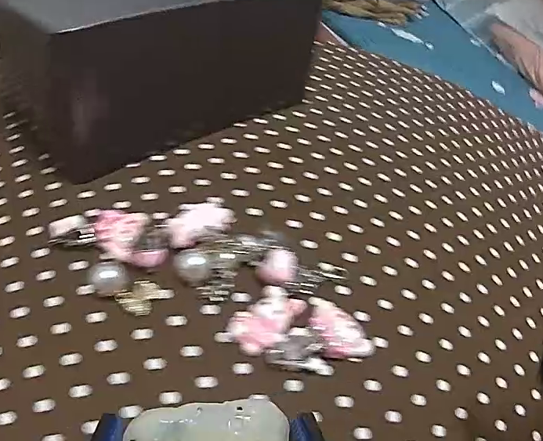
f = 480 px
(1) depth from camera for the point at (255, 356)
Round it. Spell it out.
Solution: fifteen centimetres
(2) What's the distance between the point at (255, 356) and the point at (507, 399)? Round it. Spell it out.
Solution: nine centimetres
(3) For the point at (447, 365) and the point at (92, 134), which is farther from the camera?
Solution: the point at (92, 134)
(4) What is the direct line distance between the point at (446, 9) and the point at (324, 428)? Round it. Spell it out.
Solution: one hundred eighty-three centimetres
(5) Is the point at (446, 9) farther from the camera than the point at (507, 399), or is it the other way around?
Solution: the point at (446, 9)
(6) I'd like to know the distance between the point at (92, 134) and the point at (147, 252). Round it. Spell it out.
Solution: six centimetres
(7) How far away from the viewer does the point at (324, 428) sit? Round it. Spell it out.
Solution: thirteen centimetres
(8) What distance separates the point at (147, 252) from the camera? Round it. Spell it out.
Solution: sixteen centimetres
